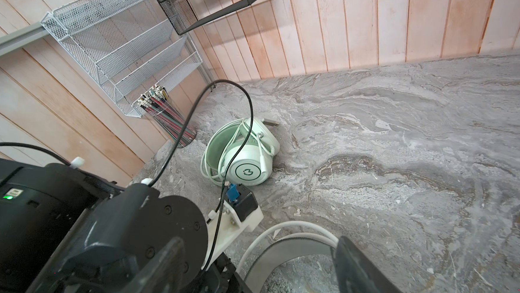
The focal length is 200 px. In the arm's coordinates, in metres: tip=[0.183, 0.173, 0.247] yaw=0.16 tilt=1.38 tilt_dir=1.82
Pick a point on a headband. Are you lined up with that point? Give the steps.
Headband: pixel (295, 249)
Going straight down, the gripper lands: below the picture
Gap right in the picture ≈ -0.034 m
Gap up in the picture ≈ 0.089 m
Picture right, in the arm's axes = (cos(yaw), sin(yaw)) = (cos(0.16), sin(0.16)) = (0.987, 0.159)
Picture up, in the arm's axes = (-sin(yaw), cos(yaw)) = (-0.159, 0.987)
Move = gap right * picture right + gap up * picture up = -0.034 * (0.987, 0.159) + 0.089 * (-0.159, 0.987) = (-0.048, 0.082) m
New position = tip + move = (0.183, 0.173) + (-0.048, 0.082) = (0.135, 0.255) m
Length of the move = sqrt((-0.048)^2 + 0.082^2) = 0.095 m
Lined up (within 0.02 m)? 0.095 >= 0.02, so no
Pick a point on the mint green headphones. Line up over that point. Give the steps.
Mint green headphones: pixel (246, 157)
Going straight down, the gripper lands: below the picture
Gap right in the picture ≈ -0.085 m
Gap up in the picture ≈ 0.221 m
Picture right, in the arm's axes = (cos(yaw), sin(yaw)) = (cos(0.16), sin(0.16)) = (0.987, 0.159)
Picture up, in the arm's axes = (-sin(yaw), cos(yaw)) = (-0.159, 0.987)
Move = gap right * picture right + gap up * picture up = -0.085 * (0.987, 0.159) + 0.221 * (-0.159, 0.987) = (-0.119, 0.205) m
New position = tip + move = (0.183, 0.173) + (-0.119, 0.205) = (0.064, 0.378) m
Length of the move = sqrt((-0.119)^2 + 0.205^2) = 0.237 m
Lined up before the move (within 0.02 m)? 0.237 >= 0.02, so no
